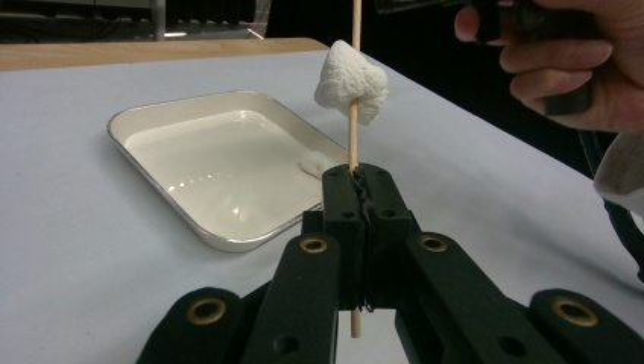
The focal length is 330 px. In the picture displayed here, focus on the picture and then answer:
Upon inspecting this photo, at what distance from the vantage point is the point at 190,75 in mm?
351

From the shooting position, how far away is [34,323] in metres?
0.14

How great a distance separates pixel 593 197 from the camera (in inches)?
16.37

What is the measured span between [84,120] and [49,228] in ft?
0.36

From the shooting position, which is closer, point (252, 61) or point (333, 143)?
point (333, 143)

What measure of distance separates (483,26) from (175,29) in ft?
7.08

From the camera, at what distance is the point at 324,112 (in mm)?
374

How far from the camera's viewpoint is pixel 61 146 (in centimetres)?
22.2

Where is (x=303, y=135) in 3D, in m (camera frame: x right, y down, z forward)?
(-0.018, -0.043, 0.304)

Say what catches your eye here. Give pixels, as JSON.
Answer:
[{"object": "skewer", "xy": [353, 129]}]

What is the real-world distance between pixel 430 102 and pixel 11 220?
49.1cm

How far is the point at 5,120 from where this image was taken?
8.86 inches

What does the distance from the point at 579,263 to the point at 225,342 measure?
1.159 ft

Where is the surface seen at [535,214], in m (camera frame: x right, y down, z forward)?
(0.221, 0.033, 0.339)

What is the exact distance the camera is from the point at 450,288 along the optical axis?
60 mm

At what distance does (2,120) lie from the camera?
0.735ft

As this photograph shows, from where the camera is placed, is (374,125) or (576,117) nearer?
(576,117)

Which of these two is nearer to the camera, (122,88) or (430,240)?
(430,240)
